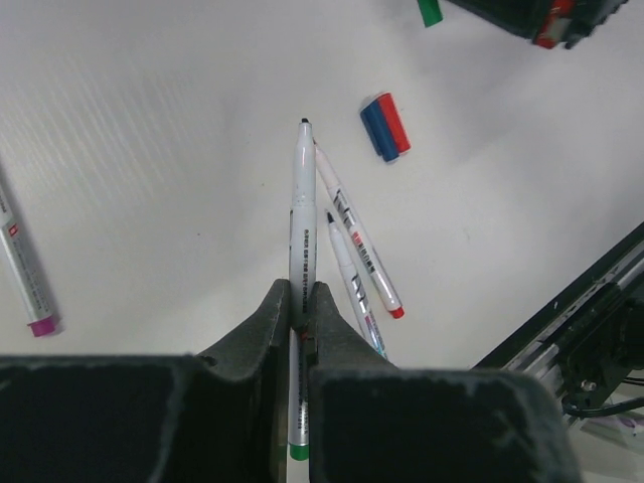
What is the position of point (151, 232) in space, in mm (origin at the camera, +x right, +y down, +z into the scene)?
(-90, -6, 208)

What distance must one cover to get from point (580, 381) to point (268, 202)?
32.7cm

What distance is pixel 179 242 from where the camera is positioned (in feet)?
0.701

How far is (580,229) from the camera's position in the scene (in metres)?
0.376

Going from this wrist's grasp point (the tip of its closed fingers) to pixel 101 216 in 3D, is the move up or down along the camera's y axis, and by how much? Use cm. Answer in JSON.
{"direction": "up", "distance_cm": 3.3}

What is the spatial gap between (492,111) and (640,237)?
0.250 metres

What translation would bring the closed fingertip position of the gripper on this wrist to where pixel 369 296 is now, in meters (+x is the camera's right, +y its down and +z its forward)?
(0.032, 0.017, 0.119)

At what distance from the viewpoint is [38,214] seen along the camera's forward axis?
0.186m

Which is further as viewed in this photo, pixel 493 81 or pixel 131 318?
pixel 493 81

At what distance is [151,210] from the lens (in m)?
0.208

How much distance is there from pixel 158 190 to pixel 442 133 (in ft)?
0.680

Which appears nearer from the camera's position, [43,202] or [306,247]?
[306,247]

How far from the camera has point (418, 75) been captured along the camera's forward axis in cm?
28.8

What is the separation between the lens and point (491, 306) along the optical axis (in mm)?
320

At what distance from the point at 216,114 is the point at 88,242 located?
97 millimetres

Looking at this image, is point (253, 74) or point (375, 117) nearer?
point (253, 74)

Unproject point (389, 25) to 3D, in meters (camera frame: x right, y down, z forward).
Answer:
(0.049, -0.155, 0.278)

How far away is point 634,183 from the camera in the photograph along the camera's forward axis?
420mm

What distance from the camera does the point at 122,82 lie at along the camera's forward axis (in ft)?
0.663

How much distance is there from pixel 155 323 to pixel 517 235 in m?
0.290

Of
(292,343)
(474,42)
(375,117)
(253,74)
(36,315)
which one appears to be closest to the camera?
(292,343)

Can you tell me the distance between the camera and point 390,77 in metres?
0.278

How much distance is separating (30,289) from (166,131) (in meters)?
0.101

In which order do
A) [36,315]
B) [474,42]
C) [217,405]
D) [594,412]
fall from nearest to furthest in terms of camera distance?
[217,405], [36,315], [474,42], [594,412]

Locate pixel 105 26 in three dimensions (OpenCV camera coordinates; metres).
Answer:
(-0.110, -0.111, 0.199)

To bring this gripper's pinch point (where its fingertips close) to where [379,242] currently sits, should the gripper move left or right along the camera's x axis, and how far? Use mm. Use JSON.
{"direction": "right", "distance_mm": 39}

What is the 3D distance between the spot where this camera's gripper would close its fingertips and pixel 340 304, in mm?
110
